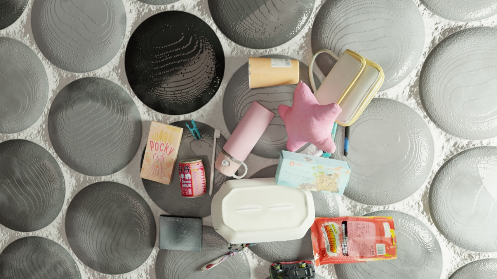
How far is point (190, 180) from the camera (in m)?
0.897
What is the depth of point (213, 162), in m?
0.939
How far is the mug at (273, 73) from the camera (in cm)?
88.1
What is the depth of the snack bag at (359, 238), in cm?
90.4
